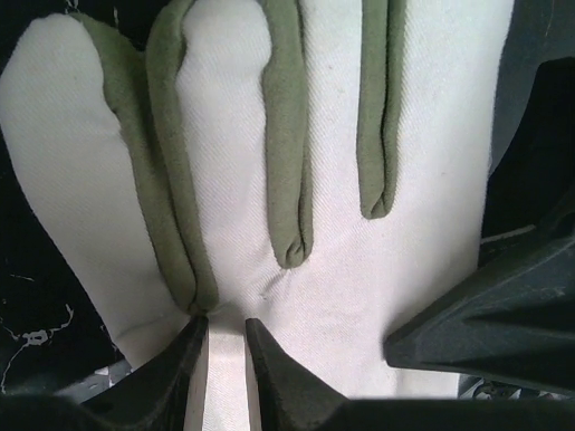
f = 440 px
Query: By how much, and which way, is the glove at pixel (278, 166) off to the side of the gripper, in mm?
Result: 14 millimetres to the right
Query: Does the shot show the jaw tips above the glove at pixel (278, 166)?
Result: no
